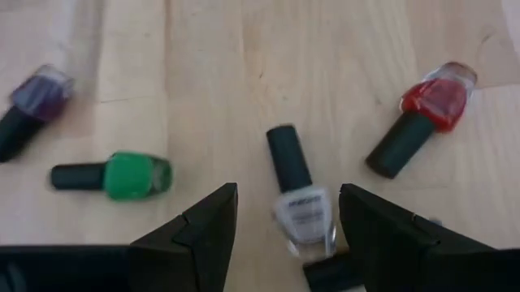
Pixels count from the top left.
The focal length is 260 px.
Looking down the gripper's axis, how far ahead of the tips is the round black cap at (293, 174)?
0.010 metres
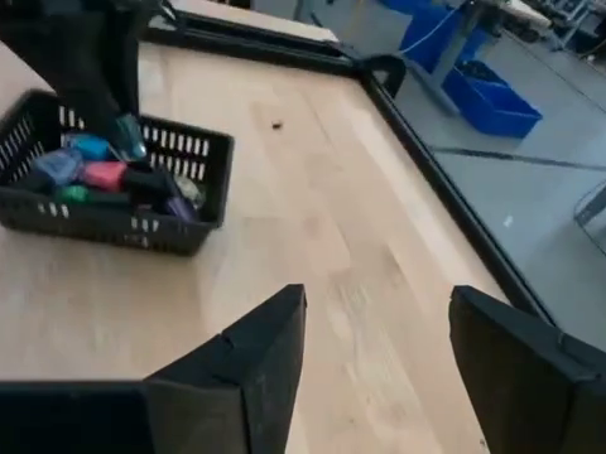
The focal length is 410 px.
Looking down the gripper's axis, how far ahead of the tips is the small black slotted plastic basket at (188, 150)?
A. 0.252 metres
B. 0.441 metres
A. 0.252 metres
